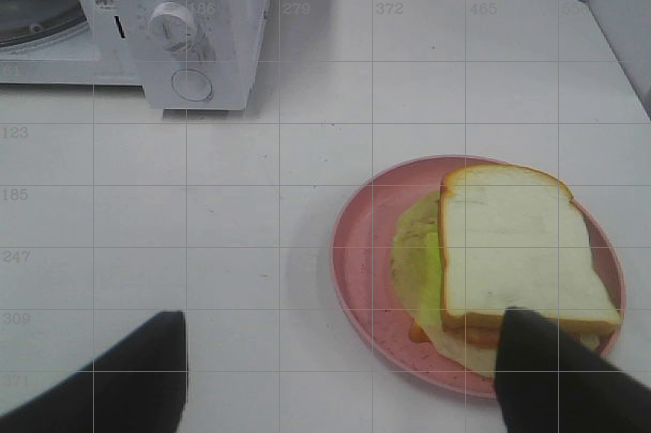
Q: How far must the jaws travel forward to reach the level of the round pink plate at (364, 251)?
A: approx. 28.3 cm
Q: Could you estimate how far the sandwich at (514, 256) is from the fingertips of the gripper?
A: approx. 27.4 cm
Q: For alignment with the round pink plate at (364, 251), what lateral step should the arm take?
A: 2.4 cm to the right
